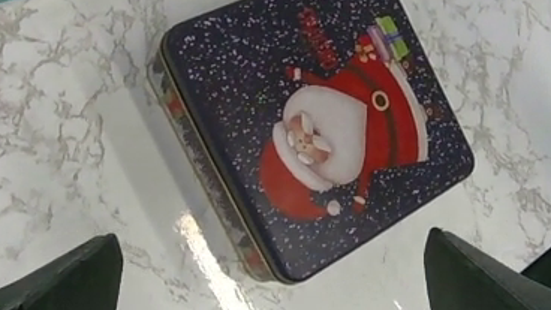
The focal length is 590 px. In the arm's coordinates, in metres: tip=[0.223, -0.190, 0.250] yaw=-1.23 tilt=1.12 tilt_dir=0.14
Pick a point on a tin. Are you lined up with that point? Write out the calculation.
Tin: pixel (313, 120)
Where the gripper would land if lowered vertically: (132, 277)
Offset right in the picture ~ 0.097 m
Offset up in the picture ~ 0.094 m
Picture right, in the arm's axes = (cos(yaw), sin(yaw)) = (cos(-1.23), sin(-1.23)) = (0.334, -0.942)
Picture up, in the arm's axes = (-sin(yaw), cos(yaw)) = (0.942, 0.334)
Move = offset right * picture right + offset up * picture up = 0.097 * (0.334, -0.942) + 0.094 * (0.942, 0.334) = (0.121, -0.060) m
Target = tip + move = (0.223, -0.190) + (0.121, -0.060) = (0.344, -0.250) m
Distance to move = sqrt(0.121**2 + (-0.060)**2) = 0.135 m
Lined up (within 0.02 m)? 0.135 >= 0.02, so no
